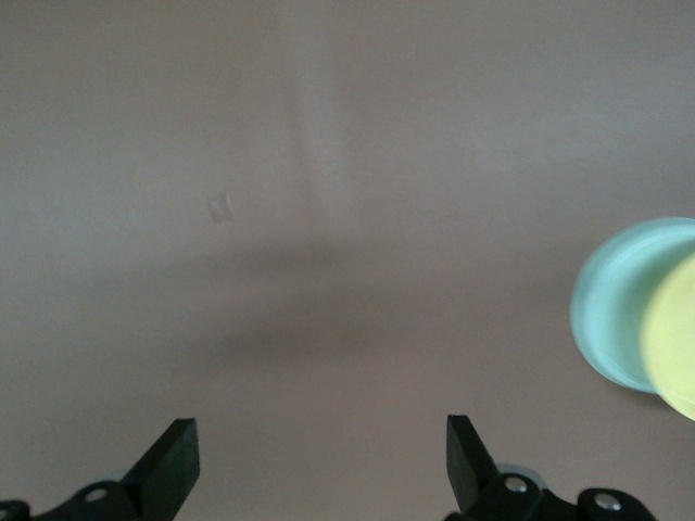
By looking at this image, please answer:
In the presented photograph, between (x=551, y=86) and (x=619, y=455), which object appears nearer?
(x=551, y=86)

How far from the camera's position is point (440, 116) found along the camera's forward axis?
1.336 ft

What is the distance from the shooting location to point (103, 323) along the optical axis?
47.5 centimetres

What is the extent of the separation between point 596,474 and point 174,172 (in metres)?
0.558

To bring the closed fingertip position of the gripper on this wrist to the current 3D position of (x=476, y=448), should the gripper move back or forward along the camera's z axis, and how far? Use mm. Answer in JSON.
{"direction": "back", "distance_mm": 42}

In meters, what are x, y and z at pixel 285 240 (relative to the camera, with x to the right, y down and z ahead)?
(-0.069, -0.026, 0.441)

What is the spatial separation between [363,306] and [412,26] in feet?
0.913

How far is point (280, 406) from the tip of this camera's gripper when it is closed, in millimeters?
330

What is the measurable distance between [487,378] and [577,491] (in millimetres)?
165

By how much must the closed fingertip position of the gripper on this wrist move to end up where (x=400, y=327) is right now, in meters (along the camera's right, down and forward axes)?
(0.062, 0.003, 0.281)

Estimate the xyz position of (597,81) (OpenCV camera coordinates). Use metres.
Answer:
(0.231, -0.172, 0.390)

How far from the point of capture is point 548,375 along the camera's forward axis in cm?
44.0

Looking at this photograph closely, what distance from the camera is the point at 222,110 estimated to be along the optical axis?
1.393ft

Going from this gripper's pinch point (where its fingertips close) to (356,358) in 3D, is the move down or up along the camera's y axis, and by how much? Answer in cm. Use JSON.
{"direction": "down", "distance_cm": 3.9}

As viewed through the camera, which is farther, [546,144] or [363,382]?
[363,382]

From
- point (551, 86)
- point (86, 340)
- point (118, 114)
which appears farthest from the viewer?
point (86, 340)

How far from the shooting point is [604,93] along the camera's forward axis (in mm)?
391

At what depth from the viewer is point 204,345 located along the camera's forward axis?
1.536 feet

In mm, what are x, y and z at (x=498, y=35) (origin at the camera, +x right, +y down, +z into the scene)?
(139, -216, 391)

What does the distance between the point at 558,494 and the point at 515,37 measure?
0.478 m

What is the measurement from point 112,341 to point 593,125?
55.5 cm

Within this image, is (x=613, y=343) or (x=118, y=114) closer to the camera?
(x=613, y=343)

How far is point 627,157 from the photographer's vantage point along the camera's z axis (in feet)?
1.308

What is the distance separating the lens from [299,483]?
0.487 meters

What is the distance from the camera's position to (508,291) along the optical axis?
1.409ft

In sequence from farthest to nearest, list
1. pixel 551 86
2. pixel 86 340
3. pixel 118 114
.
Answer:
pixel 86 340 → pixel 118 114 → pixel 551 86

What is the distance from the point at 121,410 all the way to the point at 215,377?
128 mm
